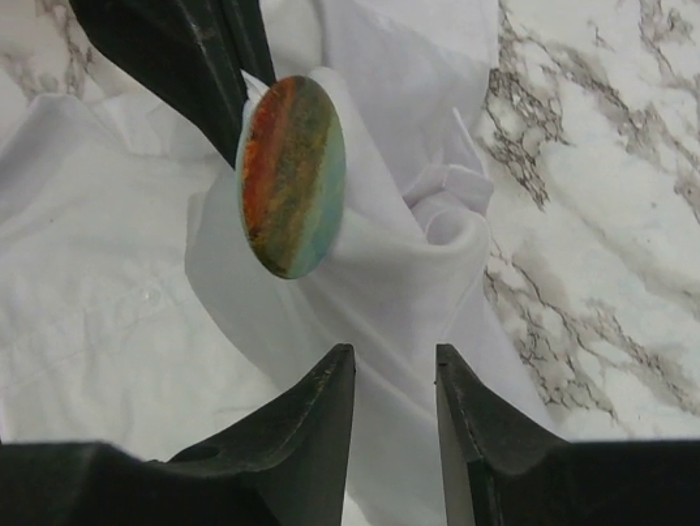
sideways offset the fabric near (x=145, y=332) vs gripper Probably 18cm left.
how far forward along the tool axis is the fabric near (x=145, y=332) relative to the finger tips Roughly 13cm ahead of the tips.
